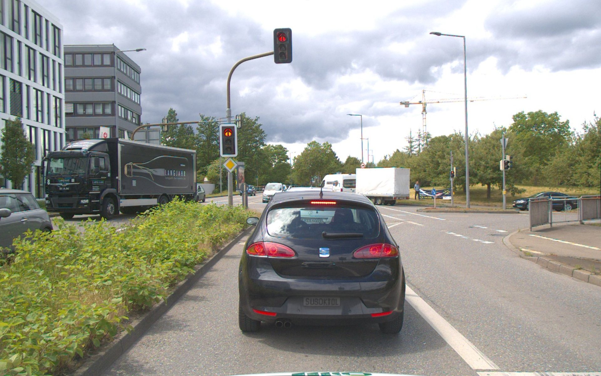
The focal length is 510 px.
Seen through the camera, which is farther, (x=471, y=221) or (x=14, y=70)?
(x=14, y=70)

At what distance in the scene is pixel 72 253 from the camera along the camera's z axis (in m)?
6.65

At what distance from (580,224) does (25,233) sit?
60.1 ft

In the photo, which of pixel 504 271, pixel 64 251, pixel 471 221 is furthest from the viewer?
pixel 471 221

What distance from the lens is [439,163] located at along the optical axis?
55.3 meters

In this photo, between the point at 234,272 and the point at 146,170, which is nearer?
the point at 234,272

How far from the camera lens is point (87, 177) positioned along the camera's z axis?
70.6 ft

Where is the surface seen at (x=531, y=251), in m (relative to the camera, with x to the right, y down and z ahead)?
(5.29, 1.48, 11.82)

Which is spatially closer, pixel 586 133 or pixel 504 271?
pixel 504 271

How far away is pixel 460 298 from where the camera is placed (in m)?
7.05

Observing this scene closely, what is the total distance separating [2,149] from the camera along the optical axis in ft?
112

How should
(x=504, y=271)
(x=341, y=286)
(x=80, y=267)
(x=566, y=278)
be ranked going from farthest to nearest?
1. (x=504, y=271)
2. (x=566, y=278)
3. (x=80, y=267)
4. (x=341, y=286)

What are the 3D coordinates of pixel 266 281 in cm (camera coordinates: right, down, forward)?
(-36, 87, 476)

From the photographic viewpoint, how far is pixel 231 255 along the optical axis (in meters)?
11.1

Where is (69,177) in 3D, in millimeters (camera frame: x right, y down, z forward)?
(-10121, -289, 21660)

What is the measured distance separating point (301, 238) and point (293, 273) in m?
0.37

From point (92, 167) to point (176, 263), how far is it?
1820 centimetres

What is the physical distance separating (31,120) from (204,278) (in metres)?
45.9

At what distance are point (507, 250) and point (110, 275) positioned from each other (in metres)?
9.53

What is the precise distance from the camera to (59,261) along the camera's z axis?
668 centimetres

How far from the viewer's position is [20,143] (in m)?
34.2

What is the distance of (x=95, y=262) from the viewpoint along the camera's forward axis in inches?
254

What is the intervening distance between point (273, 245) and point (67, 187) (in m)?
19.5
